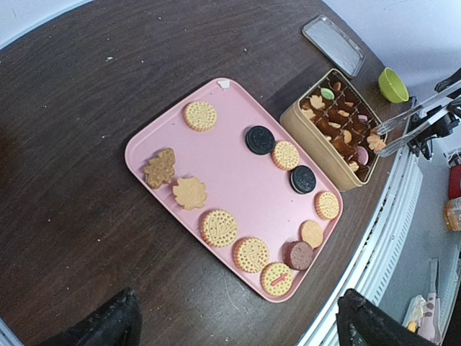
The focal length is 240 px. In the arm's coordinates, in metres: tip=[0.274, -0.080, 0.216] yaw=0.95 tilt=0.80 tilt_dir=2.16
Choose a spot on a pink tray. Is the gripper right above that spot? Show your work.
Pink tray: pixel (247, 187)
Where the gripper would land: (181, 272)
Error right in the image: about 0.087 m
Error up in the image: about 0.119 m
Image right, in the arm's axes = (cos(yaw), sin(yaw)) = (cos(0.95), sin(0.95)) = (0.582, 0.813)
Image up, in the arm's axes = (-sin(yaw), cos(yaw)) = (-0.813, 0.582)
Move = error right * image right + error up * image up = 0.087 * (0.582, 0.813) + 0.119 * (-0.813, 0.582) = (-0.046, 0.140) m
New position = tip + move = (0.274, -0.080) + (-0.046, 0.140) = (0.228, 0.060) m
Distance to move = sqrt((-0.046)^2 + 0.140^2) = 0.147 m
Lined up (within 0.02 m)? 0.147 >= 0.02, so no
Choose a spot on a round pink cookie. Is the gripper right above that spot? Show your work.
Round pink cookie: pixel (362, 153)
Where the gripper would land: (181, 272)
Error right in the image: about 0.296 m
Error up in the image: about 0.191 m
Image right, in the arm's axes = (cos(yaw), sin(yaw)) = (cos(0.95), sin(0.95)) = (0.582, 0.813)
Image up, in the arm's axes = (-sin(yaw), cos(yaw)) = (-0.813, 0.582)
Move = error right * image right + error up * image up = 0.296 * (0.582, 0.813) + 0.191 * (-0.813, 0.582) = (0.017, 0.352) m
New position = tip + move = (0.274, -0.080) + (0.017, 0.352) = (0.291, 0.272) m
Distance to move = sqrt(0.017^2 + 0.352^2) = 0.352 m
Lined up (within 0.02 m)? 0.352 >= 0.02, so no
